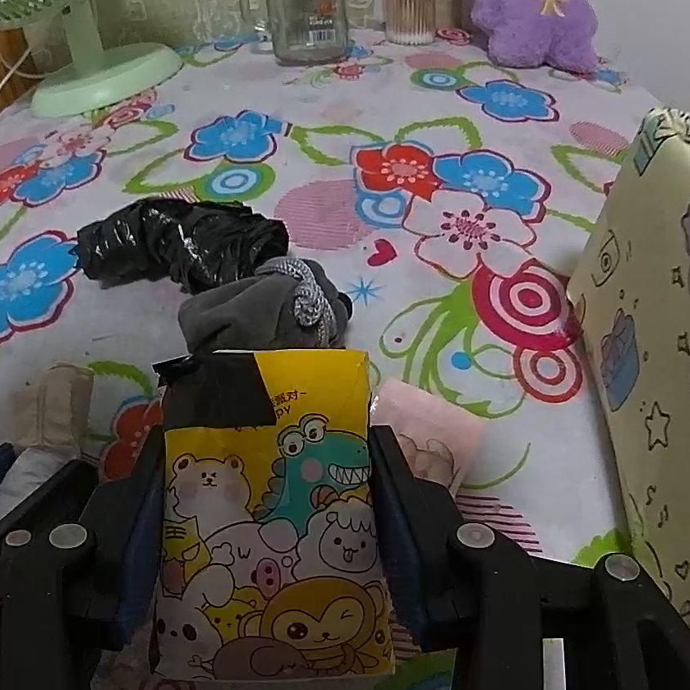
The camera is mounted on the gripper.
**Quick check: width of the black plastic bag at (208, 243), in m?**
roughly 0.036 metres

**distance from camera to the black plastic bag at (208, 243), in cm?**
I'd estimate 21.1 centimetres.

